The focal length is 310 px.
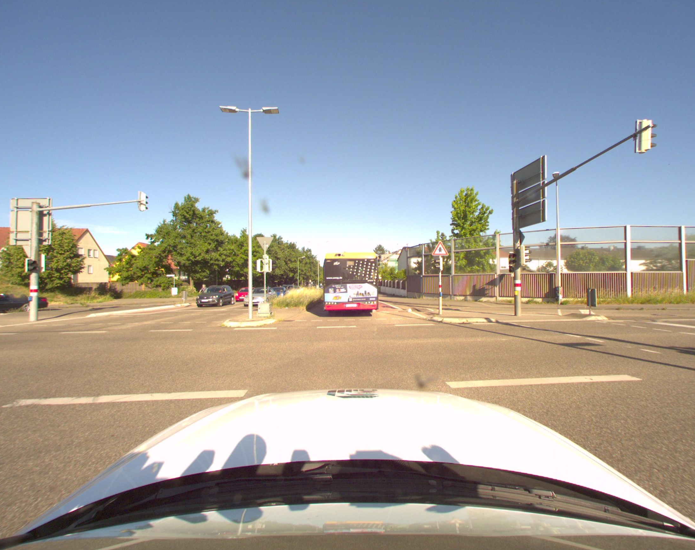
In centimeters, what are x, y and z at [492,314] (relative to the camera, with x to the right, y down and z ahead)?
(719, 194, 1523)

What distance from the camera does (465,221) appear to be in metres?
28.3

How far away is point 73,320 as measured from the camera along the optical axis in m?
16.0

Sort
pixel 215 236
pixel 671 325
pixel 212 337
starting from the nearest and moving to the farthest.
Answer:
pixel 212 337, pixel 671 325, pixel 215 236

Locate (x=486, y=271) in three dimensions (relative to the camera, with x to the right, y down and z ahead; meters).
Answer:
(11.28, -0.26, 24.87)

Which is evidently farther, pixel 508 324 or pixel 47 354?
pixel 508 324

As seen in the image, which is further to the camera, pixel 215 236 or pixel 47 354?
pixel 215 236

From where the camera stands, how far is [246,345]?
8.05 meters

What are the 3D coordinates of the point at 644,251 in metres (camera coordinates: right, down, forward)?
(20.05, -1.58, 20.68)

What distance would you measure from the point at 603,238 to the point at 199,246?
42.0 metres

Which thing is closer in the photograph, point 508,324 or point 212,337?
point 212,337

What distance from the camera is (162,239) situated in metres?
39.8

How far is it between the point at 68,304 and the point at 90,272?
101 ft

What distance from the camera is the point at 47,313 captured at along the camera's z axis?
64.5ft

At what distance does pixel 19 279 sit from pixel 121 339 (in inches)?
1009

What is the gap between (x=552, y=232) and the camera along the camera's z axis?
21.9 m

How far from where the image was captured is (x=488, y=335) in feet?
29.5

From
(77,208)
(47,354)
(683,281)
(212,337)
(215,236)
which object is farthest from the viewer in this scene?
(215,236)

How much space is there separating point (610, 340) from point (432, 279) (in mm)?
21386

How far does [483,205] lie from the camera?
1146 inches

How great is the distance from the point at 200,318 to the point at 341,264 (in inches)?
322

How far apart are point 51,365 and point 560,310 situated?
21.9 meters

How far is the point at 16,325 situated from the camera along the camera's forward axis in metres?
13.5
